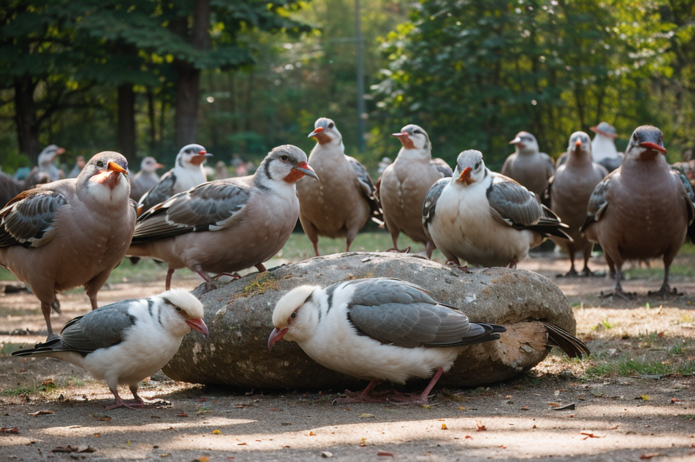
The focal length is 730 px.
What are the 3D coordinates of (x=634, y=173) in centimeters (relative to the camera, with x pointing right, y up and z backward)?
(335, 67, -847)

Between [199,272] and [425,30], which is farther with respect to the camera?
[425,30]

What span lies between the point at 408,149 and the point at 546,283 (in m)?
3.09

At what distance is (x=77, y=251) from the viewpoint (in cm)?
629

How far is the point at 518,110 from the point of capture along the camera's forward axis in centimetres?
1852

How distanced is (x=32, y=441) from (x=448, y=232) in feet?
12.2

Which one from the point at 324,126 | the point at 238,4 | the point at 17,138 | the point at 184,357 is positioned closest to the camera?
the point at 184,357

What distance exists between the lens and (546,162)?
1359 cm

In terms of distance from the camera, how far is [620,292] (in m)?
9.07

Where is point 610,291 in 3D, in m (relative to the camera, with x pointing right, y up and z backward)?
(3.42, -0.79, -9.45)

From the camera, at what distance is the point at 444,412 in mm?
4656

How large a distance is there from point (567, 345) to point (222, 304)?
8.96 feet

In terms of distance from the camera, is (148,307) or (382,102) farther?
(382,102)

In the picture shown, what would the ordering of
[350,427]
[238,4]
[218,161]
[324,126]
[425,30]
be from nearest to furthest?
[350,427] < [324,126] < [425,30] < [238,4] < [218,161]

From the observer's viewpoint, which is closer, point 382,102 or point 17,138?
point 382,102

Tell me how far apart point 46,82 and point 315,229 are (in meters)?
24.3

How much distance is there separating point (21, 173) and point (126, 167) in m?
16.3

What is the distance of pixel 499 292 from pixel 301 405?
1.72 metres

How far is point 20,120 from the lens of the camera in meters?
27.5

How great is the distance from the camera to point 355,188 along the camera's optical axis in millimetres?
8672

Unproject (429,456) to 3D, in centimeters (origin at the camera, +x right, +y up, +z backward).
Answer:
(42, -114, -365)

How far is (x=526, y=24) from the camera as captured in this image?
1772 centimetres

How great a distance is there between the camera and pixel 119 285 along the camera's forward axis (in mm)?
11703
